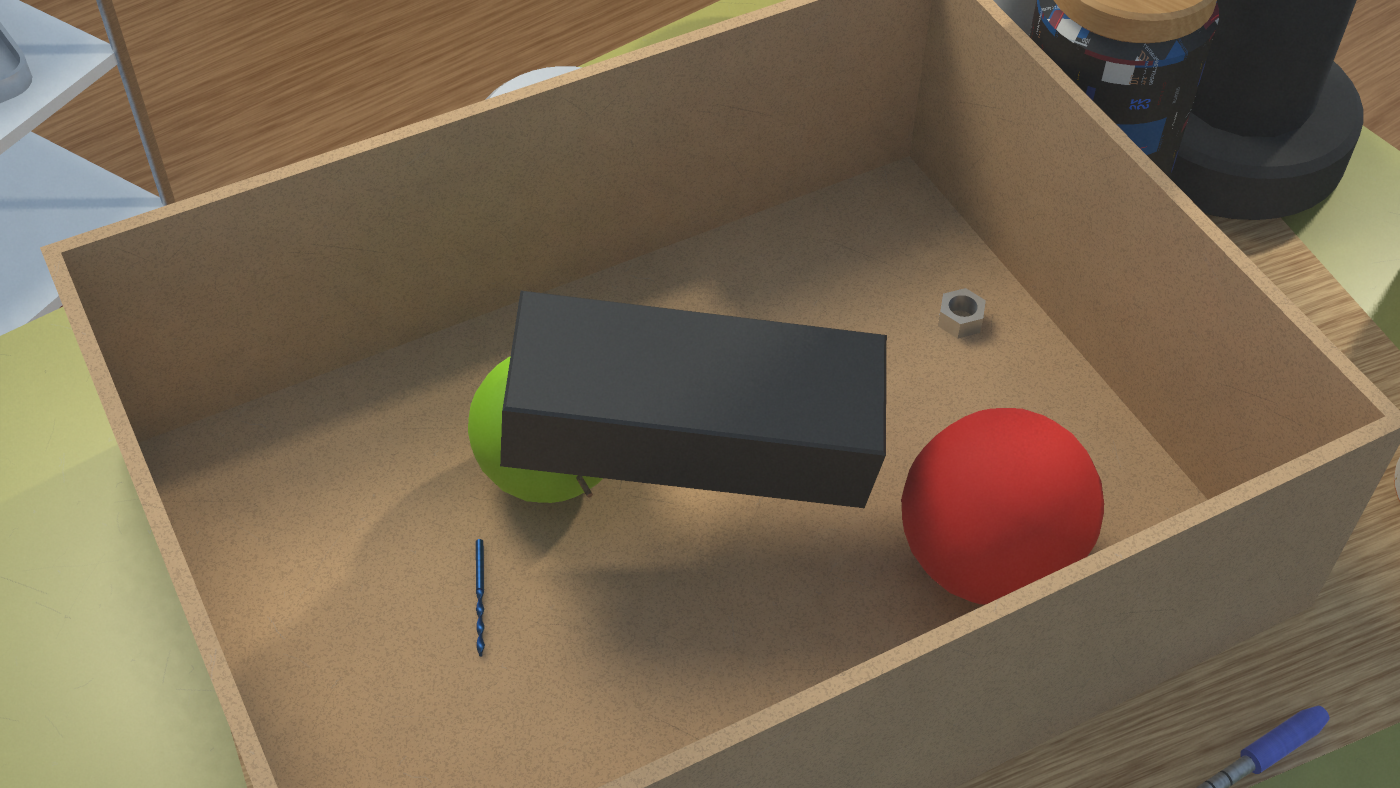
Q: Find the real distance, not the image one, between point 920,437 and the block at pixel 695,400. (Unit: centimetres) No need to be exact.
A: roughly 15 centimeters
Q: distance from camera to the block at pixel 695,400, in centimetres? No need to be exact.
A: roughly 63 centimeters
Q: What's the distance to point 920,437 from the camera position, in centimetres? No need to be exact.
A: roughly 74 centimeters
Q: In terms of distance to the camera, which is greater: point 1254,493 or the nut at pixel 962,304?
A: the nut at pixel 962,304
